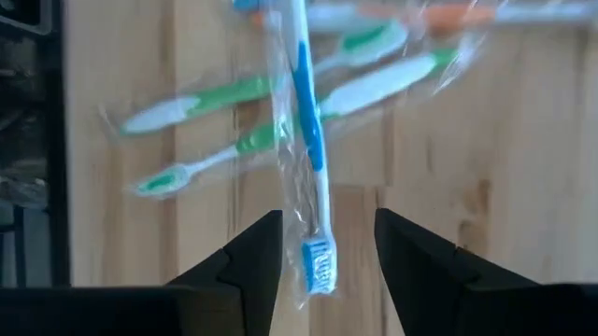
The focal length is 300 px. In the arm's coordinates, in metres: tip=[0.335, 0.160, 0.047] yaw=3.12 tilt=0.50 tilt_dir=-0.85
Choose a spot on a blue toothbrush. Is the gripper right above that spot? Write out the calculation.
Blue toothbrush: pixel (319, 246)
Going straight down, the gripper lands at: (359, 203)
Gap right in the picture ~ -0.016 m
Gap up in the picture ~ -0.019 m
Picture right, in the arm's axes = (cos(yaw), sin(yaw)) = (cos(3.12), sin(3.12)) = (-1.000, 0.022)
Picture up, in the arm's axes = (-sin(yaw), cos(yaw)) = (-0.022, -1.000)
Move = gap right * picture right + gap up * picture up = -0.016 * (-1.000, 0.022) + (-0.019) * (-0.022, -1.000) = (0.016, 0.019) m
Goal = tip + move = (0.335, 0.160) + (0.016, 0.019) = (0.351, 0.179) m
Distance to move = sqrt(0.016**2 + 0.019**2) = 0.025 m
Lined up (within 0.02 m)? 0.025 >= 0.02, so no
